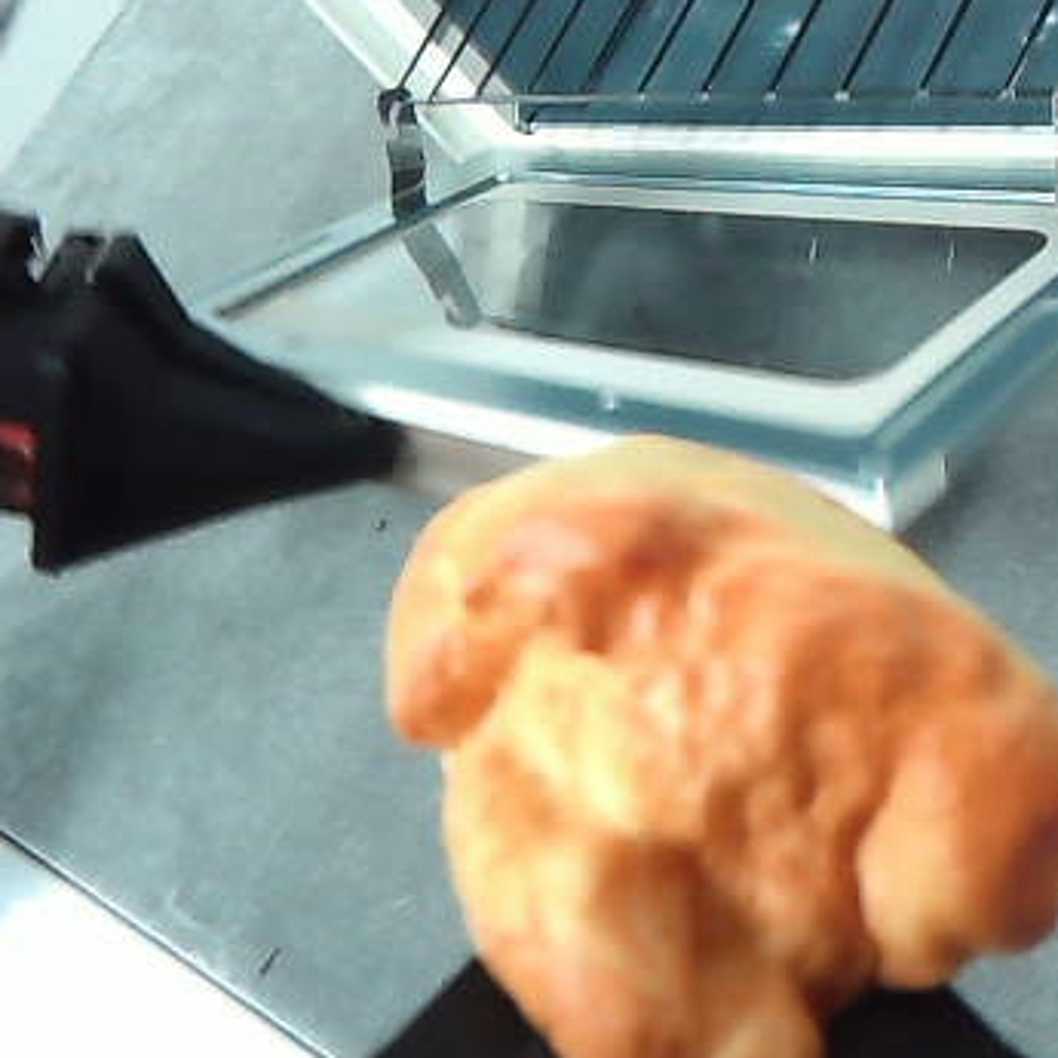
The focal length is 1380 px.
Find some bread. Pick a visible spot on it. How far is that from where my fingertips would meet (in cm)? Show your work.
Where the fingertips would meet: pixel (698, 880), depth ≈ 12.3 cm
Bread: pixel (762, 780), depth ≈ 8.3 cm
Ahead = object depth - fingertip depth = 8.3 - 12.3 = -4.0 cm
Right of the fingertips ≈ 0.4 cm
Down from the fingertips ≈ -1.6 cm
Straight-line distance = √(ahead² + right² + down²) = √((-4.0)² + 0.4² + (-1.6)²) = 4.3 cm
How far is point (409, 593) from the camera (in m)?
0.096
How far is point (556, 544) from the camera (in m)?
0.089
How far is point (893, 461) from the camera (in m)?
0.264
